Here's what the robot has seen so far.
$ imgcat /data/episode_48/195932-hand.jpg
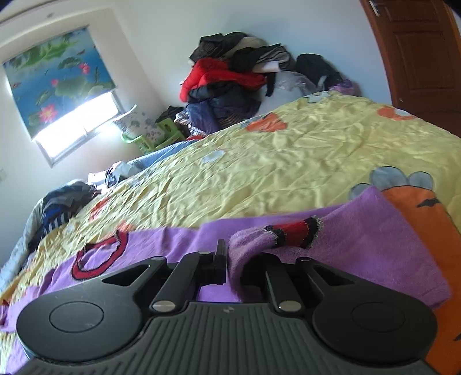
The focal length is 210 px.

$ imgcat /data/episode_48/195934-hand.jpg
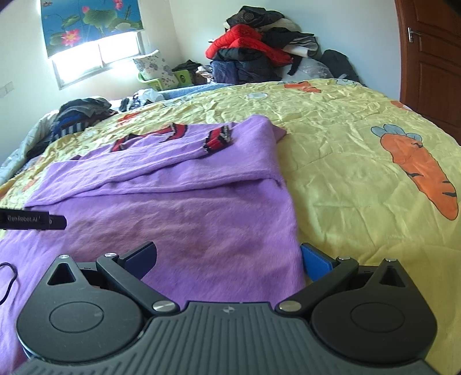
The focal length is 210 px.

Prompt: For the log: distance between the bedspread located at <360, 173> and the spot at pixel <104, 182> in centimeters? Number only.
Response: 33.2

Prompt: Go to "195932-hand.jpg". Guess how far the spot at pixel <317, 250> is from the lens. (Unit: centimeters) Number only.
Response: 14.8

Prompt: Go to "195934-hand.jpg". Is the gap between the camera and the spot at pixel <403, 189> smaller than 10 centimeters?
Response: no

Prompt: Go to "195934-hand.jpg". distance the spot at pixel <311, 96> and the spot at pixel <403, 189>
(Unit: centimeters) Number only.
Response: 39.3

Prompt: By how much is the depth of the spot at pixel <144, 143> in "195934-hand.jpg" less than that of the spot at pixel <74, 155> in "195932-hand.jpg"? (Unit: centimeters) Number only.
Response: 148.9

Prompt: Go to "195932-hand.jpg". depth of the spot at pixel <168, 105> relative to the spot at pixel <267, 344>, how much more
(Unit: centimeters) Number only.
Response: 263.8

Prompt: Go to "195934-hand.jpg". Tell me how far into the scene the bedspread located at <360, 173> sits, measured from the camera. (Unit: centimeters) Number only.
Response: 20.7

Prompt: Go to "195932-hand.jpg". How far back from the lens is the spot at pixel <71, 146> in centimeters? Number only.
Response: 186.1

